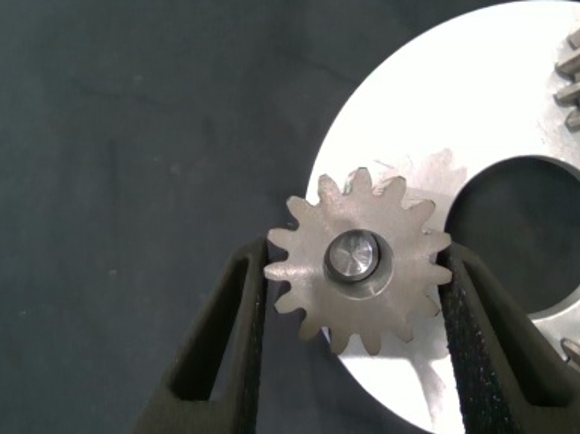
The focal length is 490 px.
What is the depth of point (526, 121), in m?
0.14
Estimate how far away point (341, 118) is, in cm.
14.4
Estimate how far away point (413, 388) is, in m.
0.15
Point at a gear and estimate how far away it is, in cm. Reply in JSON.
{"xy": [359, 270], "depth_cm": 12.0}
